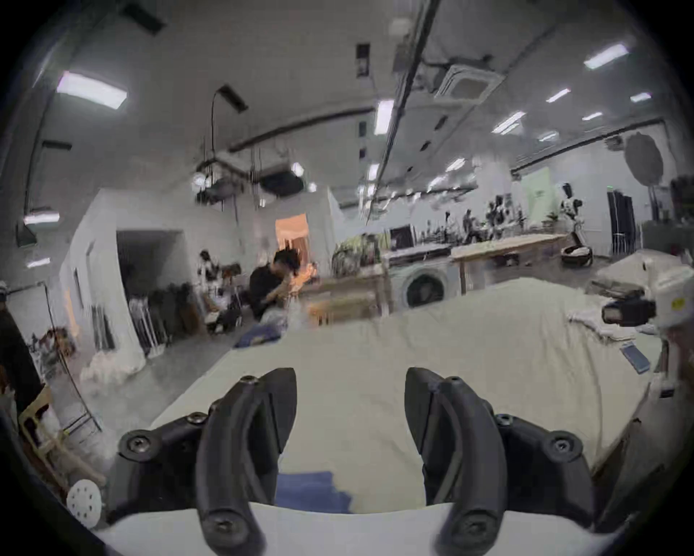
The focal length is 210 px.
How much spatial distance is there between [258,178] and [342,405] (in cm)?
608.5

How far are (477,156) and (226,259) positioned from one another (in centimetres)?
870.0

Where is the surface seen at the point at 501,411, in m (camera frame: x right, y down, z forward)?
(0.373, 0.320, 0.336)

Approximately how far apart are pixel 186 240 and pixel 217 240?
3.914 ft

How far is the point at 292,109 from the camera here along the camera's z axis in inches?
169.25

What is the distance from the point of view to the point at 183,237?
396.1 cm

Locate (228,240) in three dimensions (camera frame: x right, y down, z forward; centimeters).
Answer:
(-372.7, -120.3, 569.1)

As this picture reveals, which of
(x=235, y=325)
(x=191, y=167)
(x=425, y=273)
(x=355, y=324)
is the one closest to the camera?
(x=355, y=324)

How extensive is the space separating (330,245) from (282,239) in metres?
1.686

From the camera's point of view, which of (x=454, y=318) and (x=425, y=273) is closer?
(x=454, y=318)

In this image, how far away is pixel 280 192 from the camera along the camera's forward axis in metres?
5.681

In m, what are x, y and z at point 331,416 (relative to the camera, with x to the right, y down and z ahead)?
(-0.042, 0.380, 0.485)

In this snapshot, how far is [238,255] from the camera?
610.5cm

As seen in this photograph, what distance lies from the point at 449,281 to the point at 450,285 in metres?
0.045

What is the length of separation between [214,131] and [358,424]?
698.4 cm

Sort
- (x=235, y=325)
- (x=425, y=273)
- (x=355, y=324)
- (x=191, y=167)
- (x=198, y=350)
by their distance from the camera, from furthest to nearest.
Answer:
(x=191, y=167) > (x=235, y=325) > (x=198, y=350) > (x=425, y=273) > (x=355, y=324)

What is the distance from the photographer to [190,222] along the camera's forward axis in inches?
165.46

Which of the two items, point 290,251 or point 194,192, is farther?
point 194,192

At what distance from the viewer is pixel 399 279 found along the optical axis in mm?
1708

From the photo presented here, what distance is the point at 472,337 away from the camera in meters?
0.703

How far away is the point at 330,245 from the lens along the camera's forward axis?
6725 millimetres

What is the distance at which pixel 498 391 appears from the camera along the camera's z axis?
39.8 cm

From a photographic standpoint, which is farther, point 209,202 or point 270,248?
point 270,248
